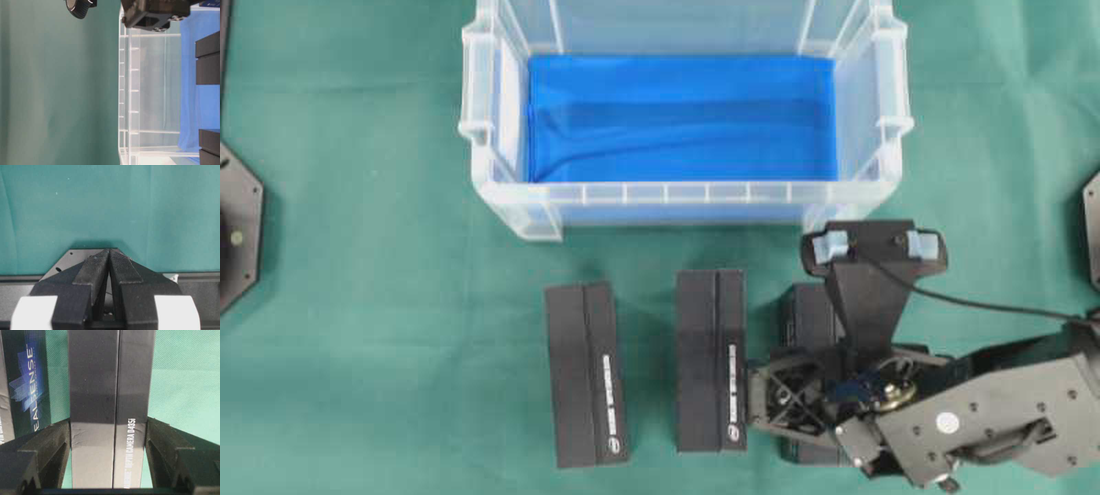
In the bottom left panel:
larger camera distance pixel (76, 362) or pixel (35, 416)	Pixel (35, 416).
true distance the box seen at (110, 381) to pixel (35, 416)	97 millimeters.
the box seen at (110, 381) distance to camera	136 millimeters.
